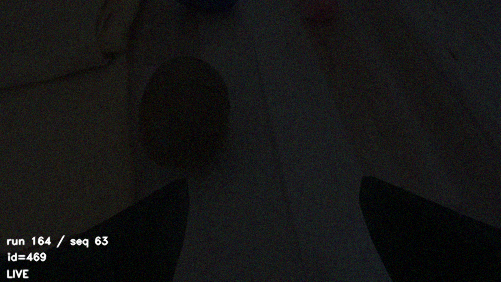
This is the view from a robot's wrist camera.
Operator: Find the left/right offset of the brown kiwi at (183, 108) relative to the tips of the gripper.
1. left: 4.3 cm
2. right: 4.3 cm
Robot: 1
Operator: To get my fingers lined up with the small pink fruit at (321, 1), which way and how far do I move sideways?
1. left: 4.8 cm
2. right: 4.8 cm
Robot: 2
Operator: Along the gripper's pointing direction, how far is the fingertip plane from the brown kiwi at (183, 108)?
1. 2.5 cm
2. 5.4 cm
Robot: 2
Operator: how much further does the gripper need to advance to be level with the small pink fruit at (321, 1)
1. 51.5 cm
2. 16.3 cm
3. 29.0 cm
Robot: 2
